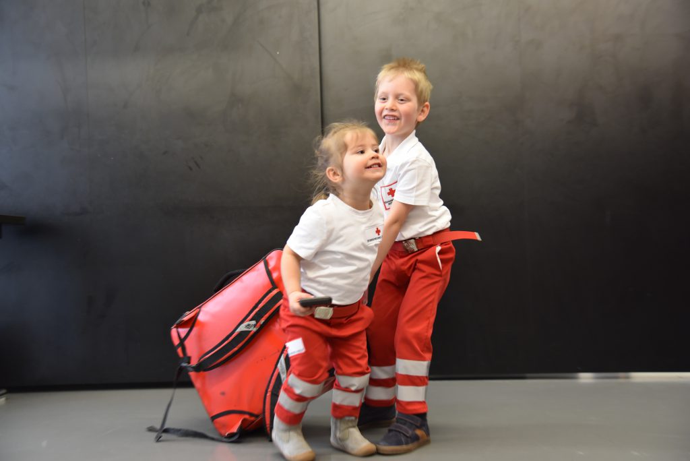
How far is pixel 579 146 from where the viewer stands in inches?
106

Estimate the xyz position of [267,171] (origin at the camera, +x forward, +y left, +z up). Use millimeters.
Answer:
(2721, 354, 268)

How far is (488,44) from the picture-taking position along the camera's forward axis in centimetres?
268

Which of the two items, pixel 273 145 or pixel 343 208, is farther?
pixel 273 145

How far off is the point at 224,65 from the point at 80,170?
822 mm

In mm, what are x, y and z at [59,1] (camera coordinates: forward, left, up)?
(2750, 1310, 1054)

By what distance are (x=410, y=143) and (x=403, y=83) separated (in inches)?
7.9

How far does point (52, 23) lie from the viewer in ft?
9.03

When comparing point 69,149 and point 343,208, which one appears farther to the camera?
point 69,149

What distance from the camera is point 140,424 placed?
2176 mm

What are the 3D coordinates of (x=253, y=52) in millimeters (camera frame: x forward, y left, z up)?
(2715, 417, 805)

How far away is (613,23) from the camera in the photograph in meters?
2.67

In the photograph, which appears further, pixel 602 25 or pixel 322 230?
pixel 602 25

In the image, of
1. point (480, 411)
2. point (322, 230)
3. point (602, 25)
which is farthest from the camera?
point (602, 25)

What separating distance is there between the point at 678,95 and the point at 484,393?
1.58 meters

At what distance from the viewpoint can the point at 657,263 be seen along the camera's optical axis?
2680mm

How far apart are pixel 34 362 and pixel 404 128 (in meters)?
2.02

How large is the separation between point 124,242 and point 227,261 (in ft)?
1.58

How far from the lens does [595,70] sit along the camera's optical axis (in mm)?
2680

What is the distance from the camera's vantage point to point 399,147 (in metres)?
2.04

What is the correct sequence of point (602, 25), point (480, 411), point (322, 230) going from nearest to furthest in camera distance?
point (322, 230)
point (480, 411)
point (602, 25)

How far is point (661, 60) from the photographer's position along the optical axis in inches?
105

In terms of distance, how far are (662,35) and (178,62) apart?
2.18 m
